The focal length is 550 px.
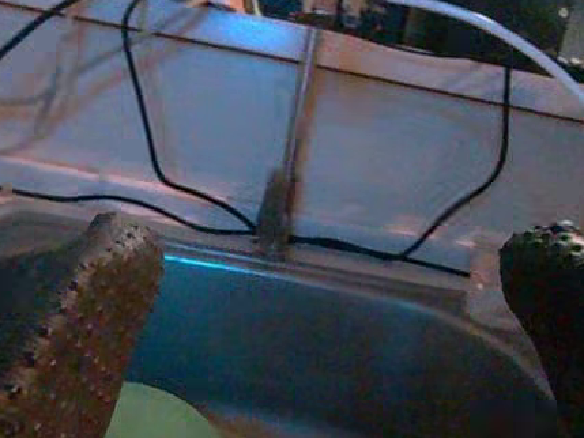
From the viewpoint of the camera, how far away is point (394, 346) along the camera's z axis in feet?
1.772

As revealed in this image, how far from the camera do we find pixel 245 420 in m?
0.564

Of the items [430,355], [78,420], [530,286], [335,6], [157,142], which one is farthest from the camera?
[157,142]

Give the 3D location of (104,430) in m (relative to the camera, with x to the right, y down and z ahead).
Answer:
(-0.025, 0.029, 0.075)

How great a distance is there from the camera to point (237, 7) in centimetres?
54.6

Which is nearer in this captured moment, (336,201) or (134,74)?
(134,74)

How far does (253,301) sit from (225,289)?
0.101ft

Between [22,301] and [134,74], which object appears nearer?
[22,301]

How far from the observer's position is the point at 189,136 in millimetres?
593

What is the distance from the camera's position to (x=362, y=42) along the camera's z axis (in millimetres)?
551

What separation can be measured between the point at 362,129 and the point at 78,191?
32.4cm

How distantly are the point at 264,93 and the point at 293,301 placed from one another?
8.69 inches

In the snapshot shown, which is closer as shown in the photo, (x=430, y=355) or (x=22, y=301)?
(x=22, y=301)

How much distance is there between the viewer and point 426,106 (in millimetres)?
579

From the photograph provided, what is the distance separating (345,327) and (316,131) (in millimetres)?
210

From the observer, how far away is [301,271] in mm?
561

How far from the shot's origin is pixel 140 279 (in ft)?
0.301

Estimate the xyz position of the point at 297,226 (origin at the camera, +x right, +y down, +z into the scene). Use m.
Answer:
(0.006, 0.008, 0.622)

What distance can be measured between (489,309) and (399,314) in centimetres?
8.5

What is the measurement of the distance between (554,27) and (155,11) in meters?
0.440

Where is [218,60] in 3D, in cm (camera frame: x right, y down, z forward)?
(-7.8, -16.8, 57.1)

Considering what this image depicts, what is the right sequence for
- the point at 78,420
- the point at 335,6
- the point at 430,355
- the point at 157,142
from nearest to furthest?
the point at 78,420, the point at 335,6, the point at 430,355, the point at 157,142

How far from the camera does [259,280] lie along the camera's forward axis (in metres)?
0.544
